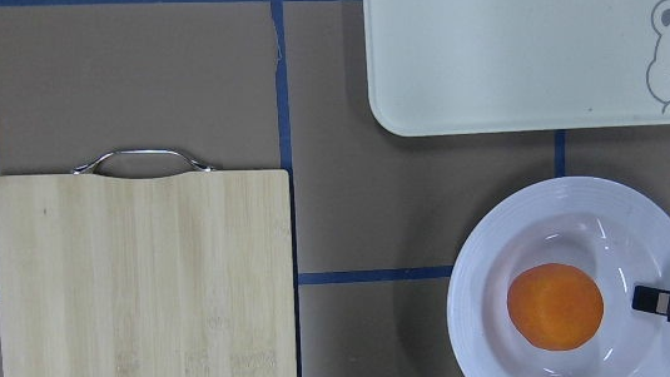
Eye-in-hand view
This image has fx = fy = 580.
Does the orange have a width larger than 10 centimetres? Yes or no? no
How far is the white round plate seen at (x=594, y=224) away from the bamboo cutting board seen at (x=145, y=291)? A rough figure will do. about 39 centimetres
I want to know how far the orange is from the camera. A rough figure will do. about 48 centimetres
